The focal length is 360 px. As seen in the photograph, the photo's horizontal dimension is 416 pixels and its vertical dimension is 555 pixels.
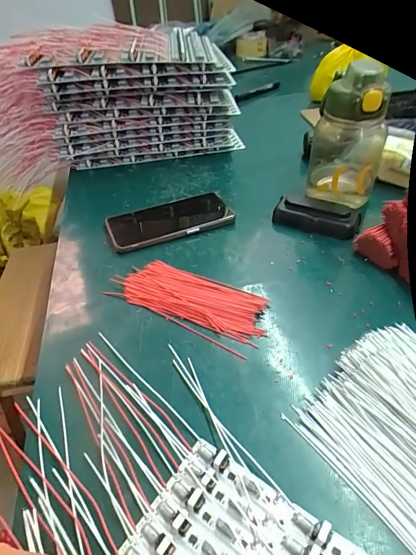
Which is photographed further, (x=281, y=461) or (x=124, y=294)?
(x=124, y=294)

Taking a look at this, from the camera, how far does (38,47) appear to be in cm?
54.4

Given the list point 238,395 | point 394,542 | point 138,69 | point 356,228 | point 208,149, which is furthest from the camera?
point 208,149

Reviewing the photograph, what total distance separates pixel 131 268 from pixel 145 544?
0.266 metres

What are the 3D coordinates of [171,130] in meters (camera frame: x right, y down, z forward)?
(-0.060, -0.241, 0.593)

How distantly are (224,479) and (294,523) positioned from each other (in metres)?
0.052

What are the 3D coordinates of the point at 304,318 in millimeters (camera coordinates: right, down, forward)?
(98, 42, 366)

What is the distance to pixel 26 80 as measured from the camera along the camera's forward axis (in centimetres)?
54.5

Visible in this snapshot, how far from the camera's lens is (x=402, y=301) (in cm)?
37.1

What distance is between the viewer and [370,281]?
393 millimetres

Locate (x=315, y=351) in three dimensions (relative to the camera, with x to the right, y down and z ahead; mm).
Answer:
(98, 68, 332)

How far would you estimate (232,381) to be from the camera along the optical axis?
12.18 inches

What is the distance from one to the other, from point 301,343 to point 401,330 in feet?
0.297

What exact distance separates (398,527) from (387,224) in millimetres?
284

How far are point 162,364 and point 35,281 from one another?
21.14 inches

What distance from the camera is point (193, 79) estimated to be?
54.0cm

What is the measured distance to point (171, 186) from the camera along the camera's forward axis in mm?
559

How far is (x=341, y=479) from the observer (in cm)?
25.2

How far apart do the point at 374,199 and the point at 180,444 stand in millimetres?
451

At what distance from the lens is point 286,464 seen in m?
0.262

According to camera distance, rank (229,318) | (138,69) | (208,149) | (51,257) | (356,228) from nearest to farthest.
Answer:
(229,318)
(356,228)
(138,69)
(208,149)
(51,257)

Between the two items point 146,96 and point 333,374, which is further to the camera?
point 146,96
